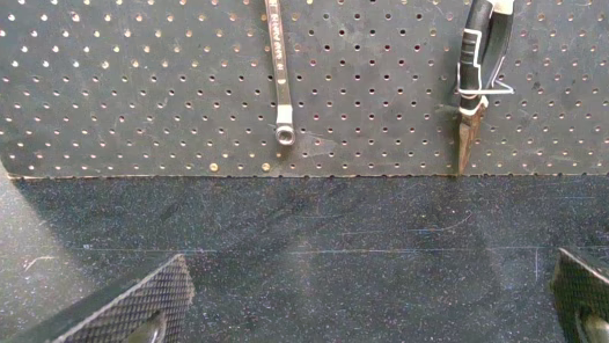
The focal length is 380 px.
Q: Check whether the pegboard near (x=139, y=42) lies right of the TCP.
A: No.
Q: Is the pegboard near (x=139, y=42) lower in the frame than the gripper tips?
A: No.
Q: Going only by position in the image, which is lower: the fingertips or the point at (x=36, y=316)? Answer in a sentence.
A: The point at (x=36, y=316) is lower in the image.
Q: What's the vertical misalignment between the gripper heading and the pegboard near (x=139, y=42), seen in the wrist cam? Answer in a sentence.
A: According to the wrist camera, the pegboard near (x=139, y=42) sits relative to the claw's center line at 3 millimeters up.
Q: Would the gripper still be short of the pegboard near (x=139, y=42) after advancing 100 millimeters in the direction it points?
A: Yes.
